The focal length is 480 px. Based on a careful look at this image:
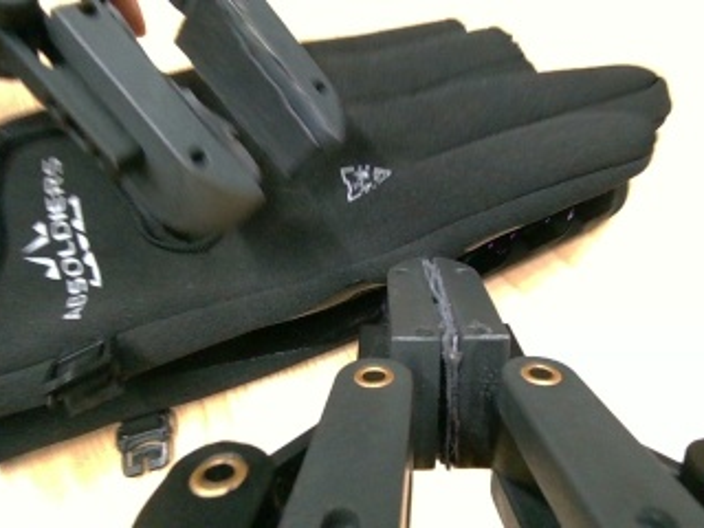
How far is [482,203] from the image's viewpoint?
0.442ft

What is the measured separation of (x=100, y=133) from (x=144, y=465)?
8.1 cm

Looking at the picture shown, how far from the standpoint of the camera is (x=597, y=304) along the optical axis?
0.133m

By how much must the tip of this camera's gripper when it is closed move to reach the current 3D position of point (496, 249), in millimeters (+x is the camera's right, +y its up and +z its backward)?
(27, 11, -32)

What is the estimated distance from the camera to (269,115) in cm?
10.7

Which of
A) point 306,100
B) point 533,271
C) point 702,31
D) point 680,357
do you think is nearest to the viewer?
point 306,100

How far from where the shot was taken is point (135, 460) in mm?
125

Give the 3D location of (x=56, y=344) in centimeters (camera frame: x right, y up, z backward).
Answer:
(-7.0, -1.9, -12.0)

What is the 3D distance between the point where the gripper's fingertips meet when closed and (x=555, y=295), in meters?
0.049

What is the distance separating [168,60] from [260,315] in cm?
14.5

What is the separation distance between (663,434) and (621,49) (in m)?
0.153

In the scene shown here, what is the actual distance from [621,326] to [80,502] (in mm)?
148

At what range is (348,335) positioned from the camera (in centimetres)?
12.9

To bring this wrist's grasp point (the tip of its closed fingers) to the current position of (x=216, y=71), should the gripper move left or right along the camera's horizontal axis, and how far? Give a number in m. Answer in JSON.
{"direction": "left", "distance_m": 0.048}

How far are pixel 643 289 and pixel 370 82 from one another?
0.371ft

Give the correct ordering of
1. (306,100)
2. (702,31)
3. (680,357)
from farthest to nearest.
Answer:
(702,31) > (680,357) > (306,100)

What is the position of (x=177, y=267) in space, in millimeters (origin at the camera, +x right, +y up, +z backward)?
(-46, -1, -130)

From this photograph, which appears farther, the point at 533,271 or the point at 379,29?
the point at 379,29

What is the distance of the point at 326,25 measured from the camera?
21.1 centimetres

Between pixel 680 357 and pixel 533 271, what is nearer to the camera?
pixel 680 357

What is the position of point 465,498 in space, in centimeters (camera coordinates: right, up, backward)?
(2.6, -5.4, -10.8)

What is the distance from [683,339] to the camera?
0.123m

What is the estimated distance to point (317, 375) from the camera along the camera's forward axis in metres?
0.131

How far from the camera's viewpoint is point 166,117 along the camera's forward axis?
93 mm

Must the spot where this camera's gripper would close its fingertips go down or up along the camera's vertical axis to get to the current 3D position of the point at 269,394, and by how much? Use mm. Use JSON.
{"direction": "down", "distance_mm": 29}

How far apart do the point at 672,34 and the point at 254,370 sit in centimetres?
21.0

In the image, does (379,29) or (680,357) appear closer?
(680,357)
